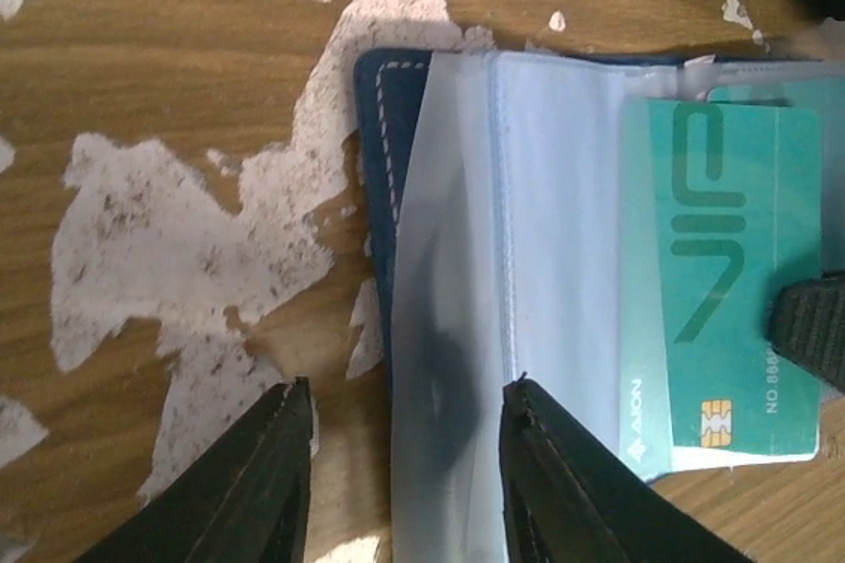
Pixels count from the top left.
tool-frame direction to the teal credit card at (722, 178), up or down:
up
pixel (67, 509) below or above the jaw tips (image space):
below
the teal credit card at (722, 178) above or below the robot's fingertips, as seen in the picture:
above
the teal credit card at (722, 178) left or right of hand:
right
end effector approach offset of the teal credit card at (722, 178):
5 centimeters
